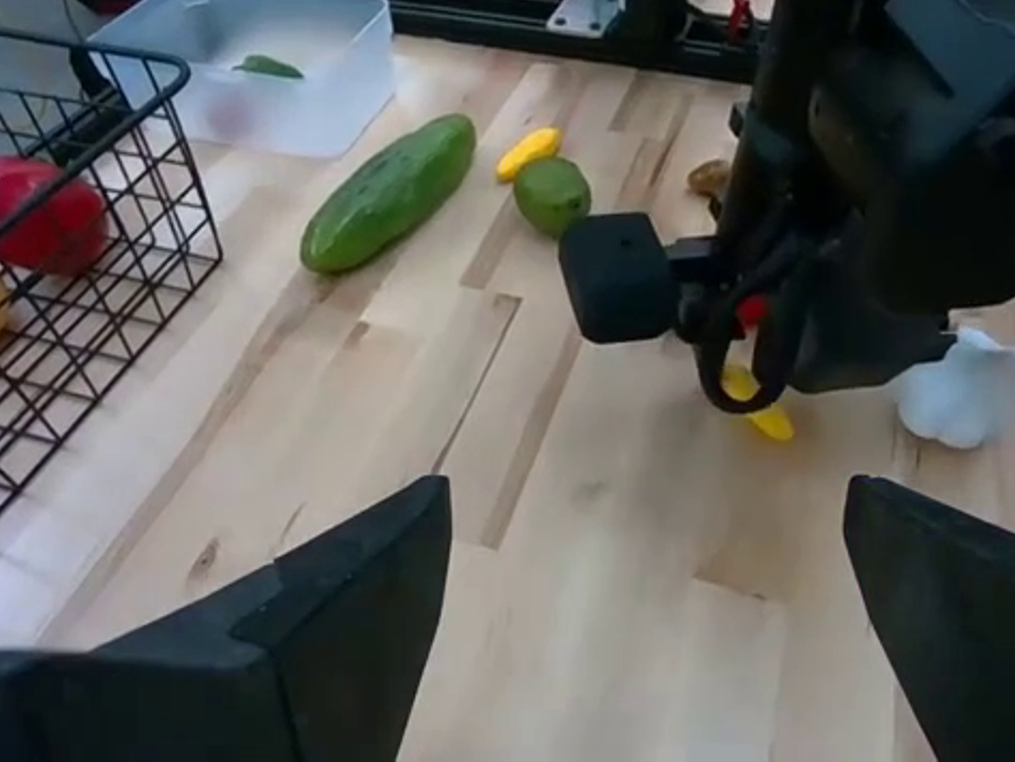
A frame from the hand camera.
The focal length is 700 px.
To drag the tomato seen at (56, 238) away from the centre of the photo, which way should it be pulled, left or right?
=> Left.
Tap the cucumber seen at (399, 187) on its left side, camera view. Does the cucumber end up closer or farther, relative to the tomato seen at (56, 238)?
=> Farther.
